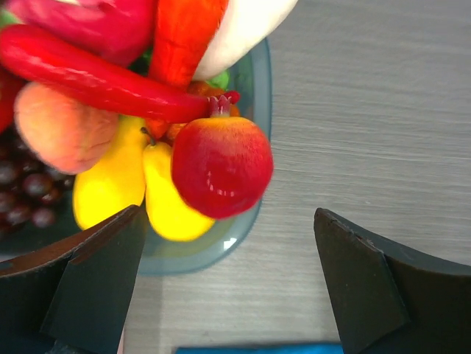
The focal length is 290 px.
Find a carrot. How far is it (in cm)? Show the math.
Position in the image: (187, 23)
Edges: (155, 27), (207, 45)
Size in pixels = √((207 - 155)² + (45 - 27)²) = 55 px
Real size ≈ 3.4 cm
Distance = focal length · real size / size in pixels = 290 · 3.4 / 55 = 17.9 cm
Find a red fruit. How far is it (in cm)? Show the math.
Position in the image: (221, 158)
Edges: (171, 168), (272, 168)
Size in pixels = 272 - 171 = 101 px
Real size ≈ 6.8 cm
Distance = focal length · real size / size in pixels = 290 · 6.8 / 101 = 19.5 cm
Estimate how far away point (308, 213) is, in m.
0.325
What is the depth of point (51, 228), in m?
0.284
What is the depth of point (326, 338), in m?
0.330
